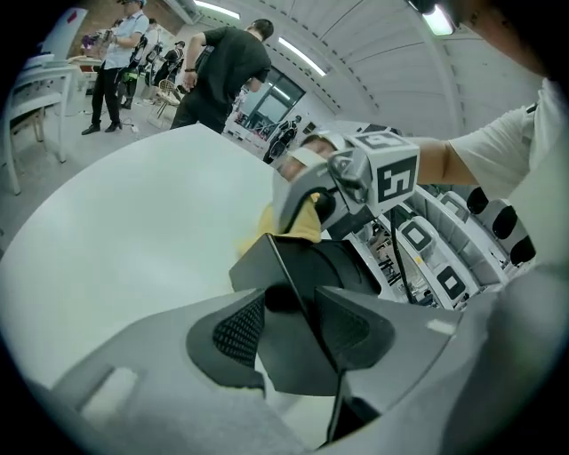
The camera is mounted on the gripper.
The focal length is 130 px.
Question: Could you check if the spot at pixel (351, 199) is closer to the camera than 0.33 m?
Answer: Yes

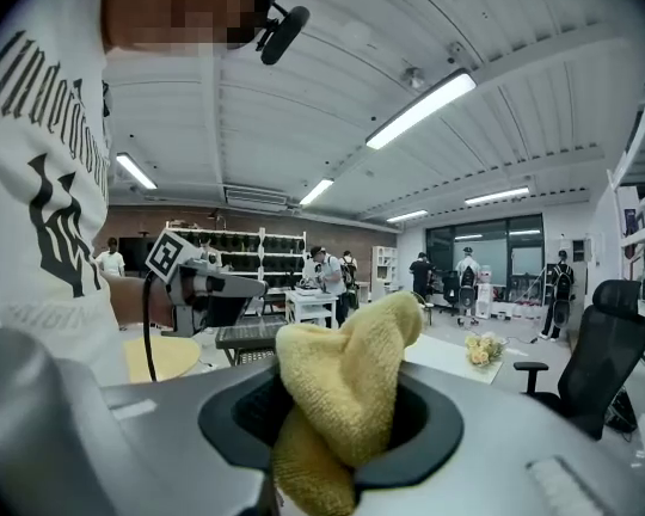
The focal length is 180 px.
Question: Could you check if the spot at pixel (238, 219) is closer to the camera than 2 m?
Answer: No

